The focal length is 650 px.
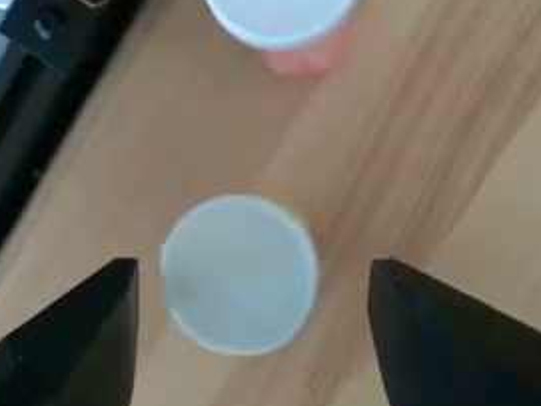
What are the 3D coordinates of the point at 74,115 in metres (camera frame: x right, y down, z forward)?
(-0.054, -0.024, 0.170)

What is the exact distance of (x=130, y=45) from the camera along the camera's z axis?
168mm

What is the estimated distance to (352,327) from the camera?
16.6cm

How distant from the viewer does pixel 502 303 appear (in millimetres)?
162

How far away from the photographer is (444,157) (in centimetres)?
16.2

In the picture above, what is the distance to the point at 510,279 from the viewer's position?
161 mm

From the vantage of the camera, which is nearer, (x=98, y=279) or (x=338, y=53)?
(x=98, y=279)

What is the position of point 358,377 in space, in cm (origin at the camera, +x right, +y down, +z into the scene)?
(2.1, 4.3, 16.6)

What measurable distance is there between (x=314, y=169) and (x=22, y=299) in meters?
0.089

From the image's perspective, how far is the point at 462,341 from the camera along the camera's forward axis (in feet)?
0.259

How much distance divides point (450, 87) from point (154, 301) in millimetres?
93

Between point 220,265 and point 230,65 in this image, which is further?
point 230,65

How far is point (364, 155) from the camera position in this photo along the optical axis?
0.536 feet

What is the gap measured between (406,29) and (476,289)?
0.065m

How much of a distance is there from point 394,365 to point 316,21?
0.177 feet

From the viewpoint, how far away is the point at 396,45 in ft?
0.529

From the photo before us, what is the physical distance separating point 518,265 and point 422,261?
0.022 meters

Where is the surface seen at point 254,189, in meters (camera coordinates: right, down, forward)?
(-0.005, -0.004, 0.167)

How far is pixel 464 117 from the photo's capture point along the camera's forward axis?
6.32 inches

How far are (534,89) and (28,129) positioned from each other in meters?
0.125

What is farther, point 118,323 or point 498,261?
point 498,261
